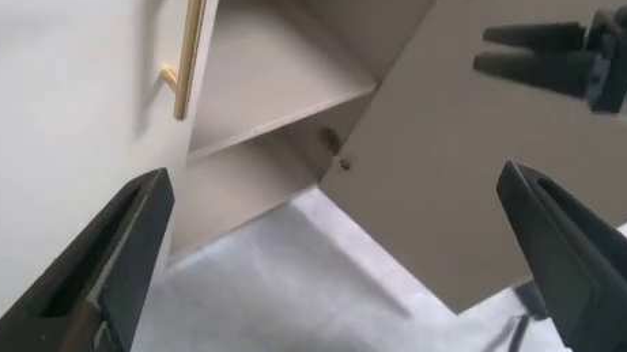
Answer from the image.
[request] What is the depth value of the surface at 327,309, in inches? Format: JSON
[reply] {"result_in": 37.2}
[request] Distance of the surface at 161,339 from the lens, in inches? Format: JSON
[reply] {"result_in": 30.6}
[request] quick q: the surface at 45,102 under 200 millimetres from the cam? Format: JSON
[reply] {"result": false}
